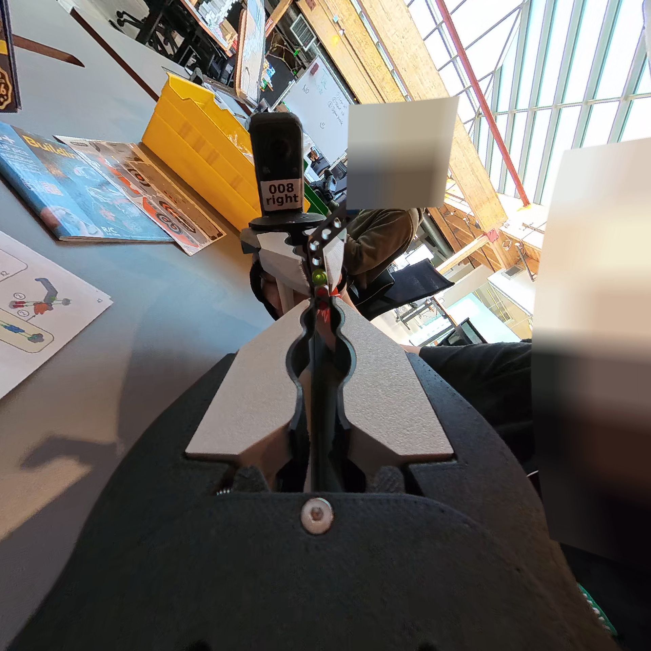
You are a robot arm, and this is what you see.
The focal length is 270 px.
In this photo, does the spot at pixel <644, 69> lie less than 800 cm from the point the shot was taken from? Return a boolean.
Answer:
true
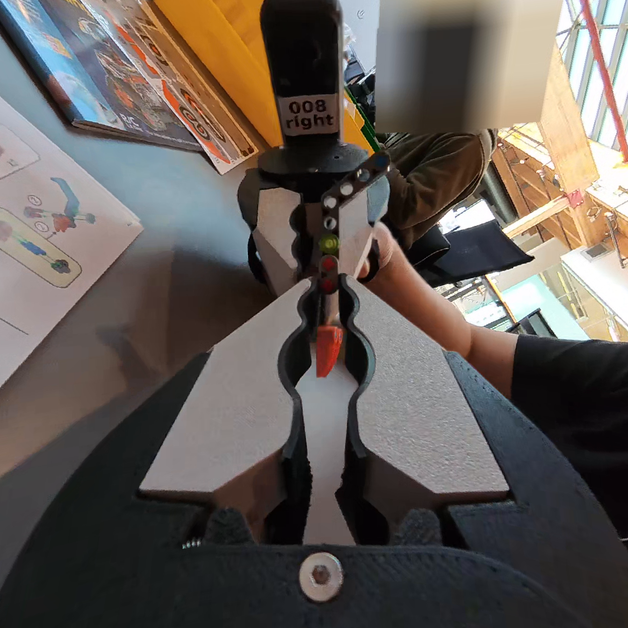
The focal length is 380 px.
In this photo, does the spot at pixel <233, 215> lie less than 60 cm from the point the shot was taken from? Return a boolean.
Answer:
true
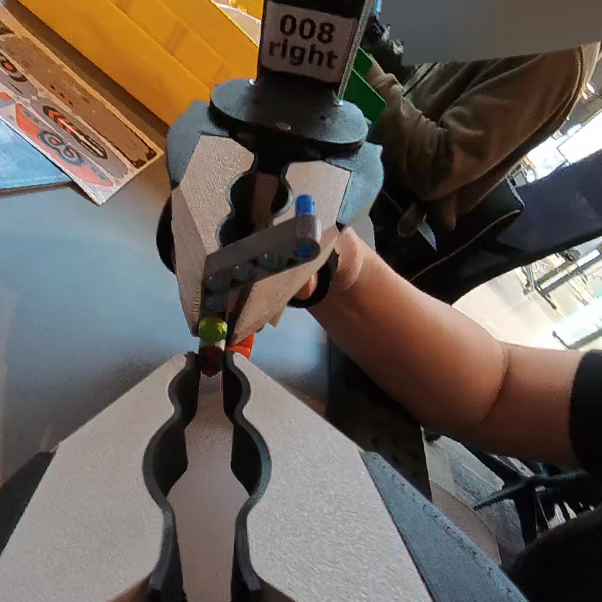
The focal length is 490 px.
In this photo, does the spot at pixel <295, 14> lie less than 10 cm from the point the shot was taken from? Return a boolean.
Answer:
false
